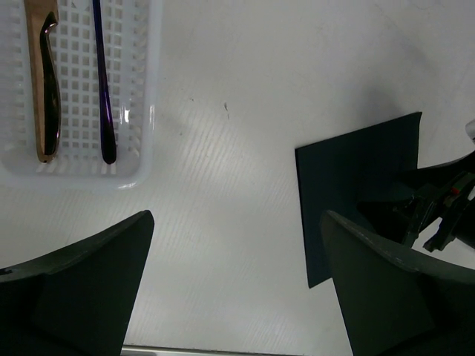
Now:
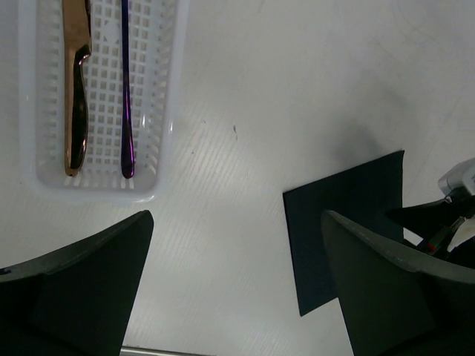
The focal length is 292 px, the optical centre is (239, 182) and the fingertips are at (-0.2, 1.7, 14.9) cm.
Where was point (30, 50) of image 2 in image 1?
out of view
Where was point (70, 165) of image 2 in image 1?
[44, 151]
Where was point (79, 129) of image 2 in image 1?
[52, 110]
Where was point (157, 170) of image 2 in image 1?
[141, 153]
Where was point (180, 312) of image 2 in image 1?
[177, 307]
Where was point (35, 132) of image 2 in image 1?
out of view
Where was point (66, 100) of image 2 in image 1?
[33, 78]
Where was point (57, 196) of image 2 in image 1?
[28, 183]
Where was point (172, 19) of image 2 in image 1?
out of view
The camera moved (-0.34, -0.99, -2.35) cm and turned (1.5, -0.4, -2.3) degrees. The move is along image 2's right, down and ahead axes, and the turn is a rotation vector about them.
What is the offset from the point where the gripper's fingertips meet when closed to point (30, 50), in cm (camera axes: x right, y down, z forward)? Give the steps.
Match in image 1: out of view, so can't triangulate
Estimated depth ≈ 21.2 cm
Right of the camera ≈ -15.3 cm
Down from the camera ≈ -9.7 cm
Offset = (right, down, depth) − fingertips = (-15.3, -9.7, 21.2) − (-0.2, 1.7, 14.9) = (-15.1, -11.4, 6.3) cm
Between the fingers? no
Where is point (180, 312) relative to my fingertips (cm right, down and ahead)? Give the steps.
Match in image 1: (177, 307)
Lens distortion: small
With the camera's turn undone = (177, 307) rotated by (-1.5, 0.4, 2.3) degrees = (173, 313)
Disparity in x = 173 − 180 = -7 px, too small to triangulate
Estimated depth ≈ 34.0 cm
Right of the camera ≈ -6.9 cm
Down from the camera ≈ 15.3 cm
Offset = (right, down, depth) − fingertips = (-6.9, 15.3, 34.0) − (-0.2, 1.7, 14.9) = (-6.7, 13.6, 19.1) cm
Between the fingers? no
